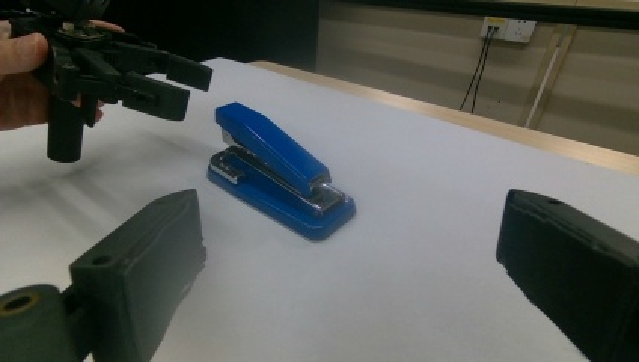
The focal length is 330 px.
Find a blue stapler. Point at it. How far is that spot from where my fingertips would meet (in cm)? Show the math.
Where the fingertips would meet: pixel (344, 199), depth ≈ 11.2 cm
Blue stapler: pixel (264, 169), depth ≈ 25.5 cm
Ahead = object depth - fingertip depth = 25.5 - 11.2 = 14.3 cm
Right of the fingertips ≈ -5.1 cm
Down from the fingertips ≈ -1.5 cm
Straight-line distance = √(ahead² + right² + down²) = √(14.3² + (-5.1)² + (-1.5)²) = 15.3 cm
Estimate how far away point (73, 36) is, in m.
0.229
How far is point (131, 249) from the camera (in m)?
0.061
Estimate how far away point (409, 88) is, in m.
1.516
